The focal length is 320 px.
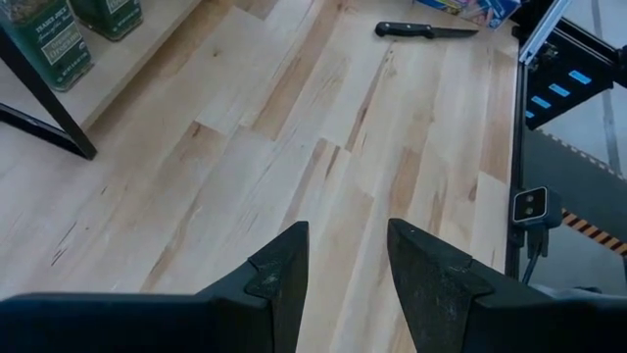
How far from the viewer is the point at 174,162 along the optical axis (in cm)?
31.6

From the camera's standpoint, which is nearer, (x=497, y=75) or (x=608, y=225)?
(x=497, y=75)

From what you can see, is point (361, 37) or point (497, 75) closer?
point (361, 37)

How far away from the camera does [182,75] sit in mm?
354

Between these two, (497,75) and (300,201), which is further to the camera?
(497,75)

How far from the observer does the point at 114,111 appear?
0.32 m

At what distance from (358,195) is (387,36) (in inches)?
10.78

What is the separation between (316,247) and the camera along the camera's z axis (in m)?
0.33

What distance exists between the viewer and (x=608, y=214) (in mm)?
1644

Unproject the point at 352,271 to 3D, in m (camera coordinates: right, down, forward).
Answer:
(0.038, 0.095, 0.330)

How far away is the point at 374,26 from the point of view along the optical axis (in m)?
0.49

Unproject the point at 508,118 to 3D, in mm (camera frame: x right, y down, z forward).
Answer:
(308, -97, 501)

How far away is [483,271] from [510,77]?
23.49 inches

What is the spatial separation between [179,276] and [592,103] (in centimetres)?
274.9

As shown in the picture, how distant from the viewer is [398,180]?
0.39 m

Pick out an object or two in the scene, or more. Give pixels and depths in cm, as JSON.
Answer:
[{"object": "black-handled knife", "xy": [426, 30], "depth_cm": 50.6}]

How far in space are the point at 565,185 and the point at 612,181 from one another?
391mm

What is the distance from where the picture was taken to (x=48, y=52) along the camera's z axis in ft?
0.77
